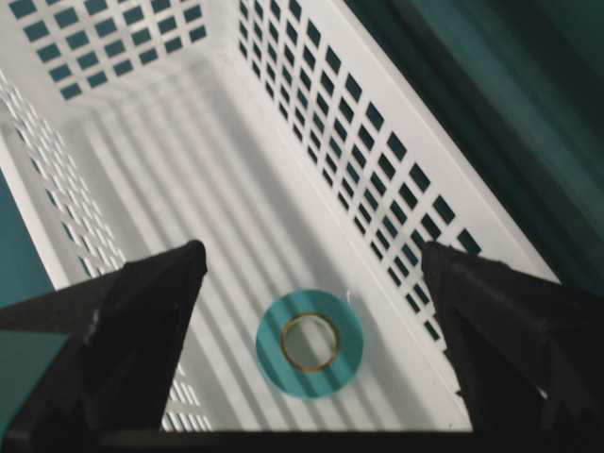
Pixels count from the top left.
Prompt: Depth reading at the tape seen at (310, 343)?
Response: 30.9 cm

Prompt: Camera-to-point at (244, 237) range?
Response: 33.1 cm

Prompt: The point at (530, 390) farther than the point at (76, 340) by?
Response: 3.4 cm

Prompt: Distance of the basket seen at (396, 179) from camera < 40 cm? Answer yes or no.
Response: Yes

